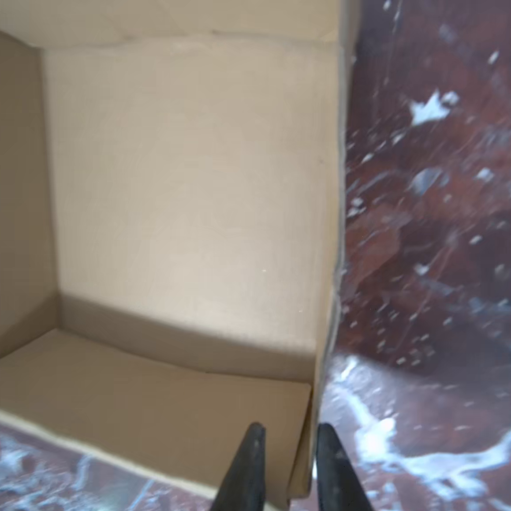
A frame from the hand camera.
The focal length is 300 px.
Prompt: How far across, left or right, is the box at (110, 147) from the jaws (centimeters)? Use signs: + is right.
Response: -8.1

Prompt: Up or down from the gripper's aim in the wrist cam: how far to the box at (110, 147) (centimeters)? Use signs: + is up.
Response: 7.1

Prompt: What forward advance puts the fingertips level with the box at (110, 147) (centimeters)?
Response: 8.8

